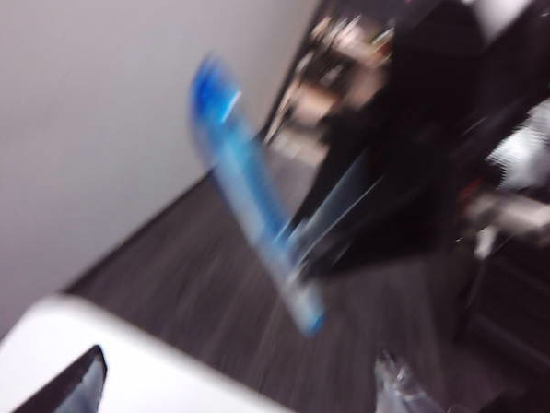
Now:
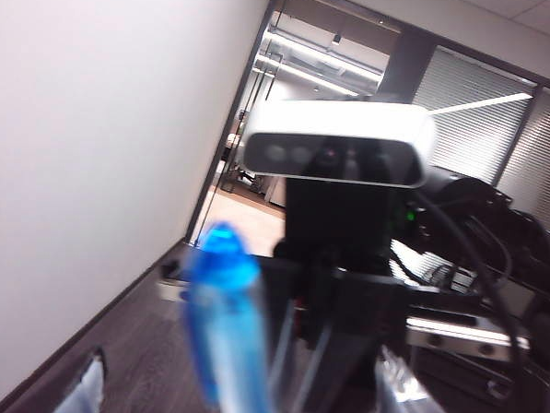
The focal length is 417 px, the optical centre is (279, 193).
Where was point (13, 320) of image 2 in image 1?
[111, 187]
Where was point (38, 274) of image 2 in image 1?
[132, 148]
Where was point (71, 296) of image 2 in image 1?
[159, 173]
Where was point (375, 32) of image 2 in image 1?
out of view
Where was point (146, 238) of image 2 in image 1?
hidden
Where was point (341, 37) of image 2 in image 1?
out of view
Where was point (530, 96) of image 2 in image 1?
out of view
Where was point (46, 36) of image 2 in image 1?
out of view
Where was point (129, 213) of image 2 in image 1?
hidden
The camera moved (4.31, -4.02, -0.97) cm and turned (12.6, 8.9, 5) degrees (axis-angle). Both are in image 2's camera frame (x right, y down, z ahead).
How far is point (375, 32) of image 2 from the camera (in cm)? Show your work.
Same point in image 1: out of view, so can't triangulate
Depth by eye ≈ 269.7 cm
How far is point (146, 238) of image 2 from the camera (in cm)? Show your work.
Same point in image 1: hidden, so can't triangulate
Depth by eye ≈ 170.9 cm
